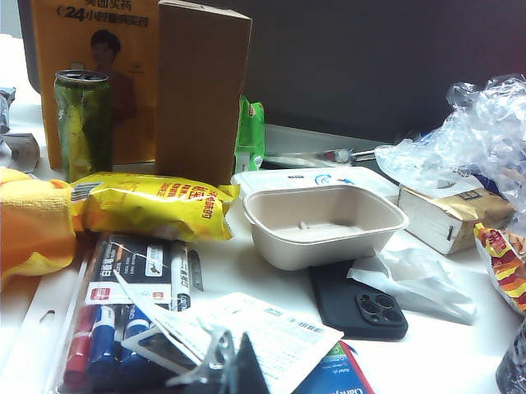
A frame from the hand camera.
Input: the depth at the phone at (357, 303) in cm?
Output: 35.6 cm
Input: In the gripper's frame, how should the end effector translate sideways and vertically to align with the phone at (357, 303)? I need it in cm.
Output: 9.0 cm to the right / 18.1 cm down
